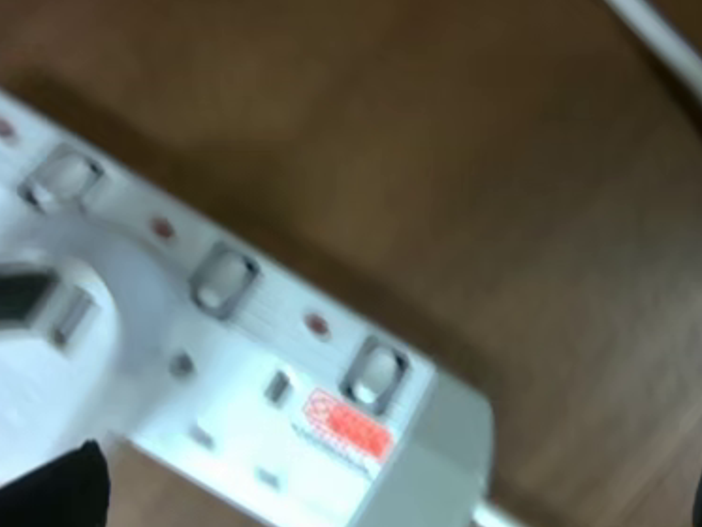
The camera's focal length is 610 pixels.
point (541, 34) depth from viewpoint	21.1 cm
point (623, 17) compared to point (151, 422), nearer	point (151, 422)
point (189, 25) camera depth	20.7 cm
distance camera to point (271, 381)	18.1 cm
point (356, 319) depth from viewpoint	18.7 cm
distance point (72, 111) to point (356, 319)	11.5 cm
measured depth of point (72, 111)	20.5 cm
